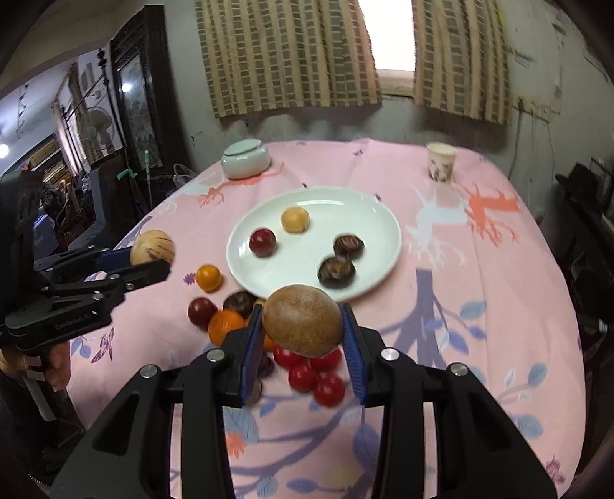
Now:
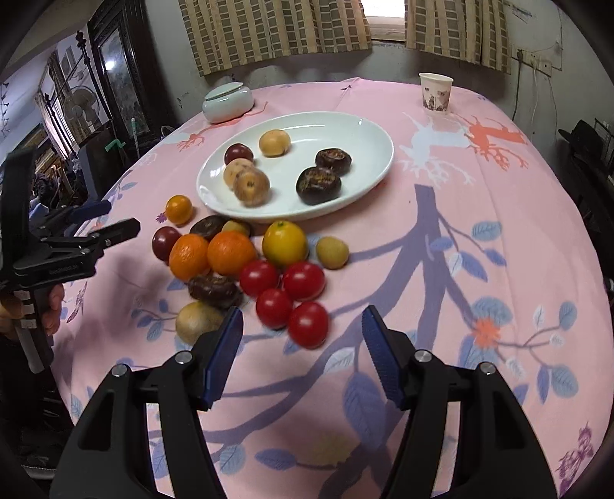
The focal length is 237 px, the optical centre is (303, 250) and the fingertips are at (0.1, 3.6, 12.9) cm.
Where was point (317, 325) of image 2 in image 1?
[336, 392]
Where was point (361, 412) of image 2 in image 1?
[366, 452]
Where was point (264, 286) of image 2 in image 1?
[294, 360]
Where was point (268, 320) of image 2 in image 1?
[297, 386]
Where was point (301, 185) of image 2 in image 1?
[322, 273]
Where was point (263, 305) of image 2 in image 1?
[294, 376]
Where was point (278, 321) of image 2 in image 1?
[304, 387]
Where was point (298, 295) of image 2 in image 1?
[321, 368]
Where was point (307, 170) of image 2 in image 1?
[328, 260]
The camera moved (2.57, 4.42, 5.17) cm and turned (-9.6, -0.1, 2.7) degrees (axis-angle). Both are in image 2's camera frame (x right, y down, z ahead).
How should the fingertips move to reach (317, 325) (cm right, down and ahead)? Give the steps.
Match in image 1: (336, 392)
Lens distortion: too large to triangulate
Depth by eye ~ 14.9 cm
Right of the camera ~ 0.9 cm
Down from the camera ~ 4.9 cm
From the fingertips = (right, down, depth) - fingertips = (0.9, 4.9, 14.9) - (0.1, 3.6, 12.9) = (0.8, 1.3, 2.0) cm
Between the fingers? no
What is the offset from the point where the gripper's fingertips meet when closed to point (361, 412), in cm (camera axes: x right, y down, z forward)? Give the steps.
Match in image 1: (366, 452)
Lens distortion: too large to triangulate
Depth by eye ~ 12.4 cm
Right of the camera ~ 3.8 cm
Down from the camera ~ 10.5 cm
From the fingertips = (right, down, depth) - fingertips = (3.8, 10.5, 12.4) - (0.1, 3.6, 12.9) = (3.7, 6.9, -0.5) cm
Between the fingers? no
